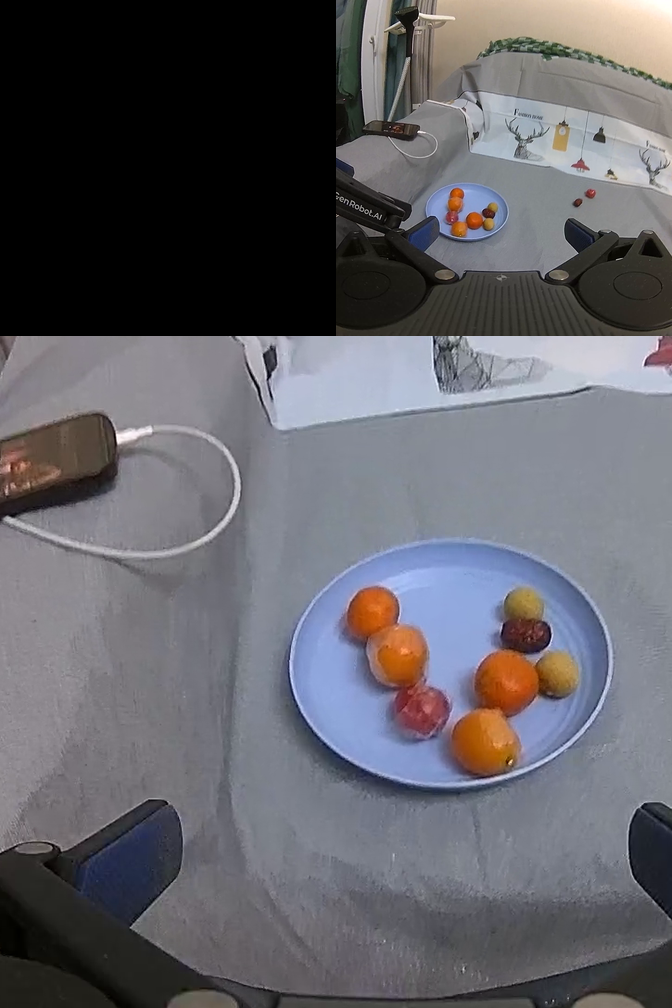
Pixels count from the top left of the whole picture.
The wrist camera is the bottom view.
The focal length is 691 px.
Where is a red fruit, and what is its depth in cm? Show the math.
Position in the image: (423, 709)
Endpoints: (394, 697), (446, 722)
Size in the image = sqrt((446 - 394)^2 + (722 - 697)^2) = 58 px
Actual size: about 3.3 cm
Distance = focal length * actual size / size in the image = 691 * 3.3 / 58 = 39.3 cm
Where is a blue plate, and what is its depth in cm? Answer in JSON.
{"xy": [577, 618], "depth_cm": 43.9}
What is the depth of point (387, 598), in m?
0.441
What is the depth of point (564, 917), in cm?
33.7
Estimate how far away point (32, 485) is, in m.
0.329
